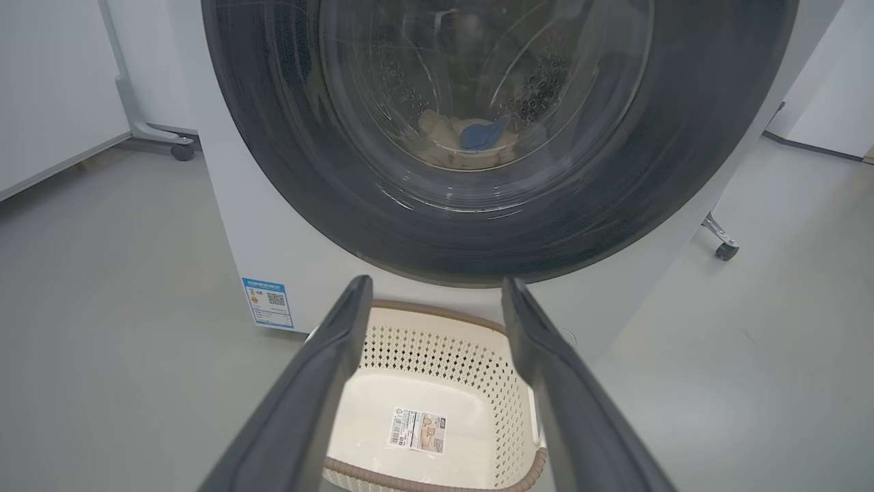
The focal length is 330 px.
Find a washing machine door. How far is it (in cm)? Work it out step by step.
Location: (683, 171)
Endpoints: (246, 143), (737, 143)
Size in the image = 737 − 246 = 491 px
Actual size ≈ 47.3 cm
Depth = focal length × actual size / size in the image = 330 × 47.3 / 491 = 31.8 cm
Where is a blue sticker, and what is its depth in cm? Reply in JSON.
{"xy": [268, 302], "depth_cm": 53.9}
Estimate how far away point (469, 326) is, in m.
0.505
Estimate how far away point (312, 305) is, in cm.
53.4
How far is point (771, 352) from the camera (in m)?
0.744
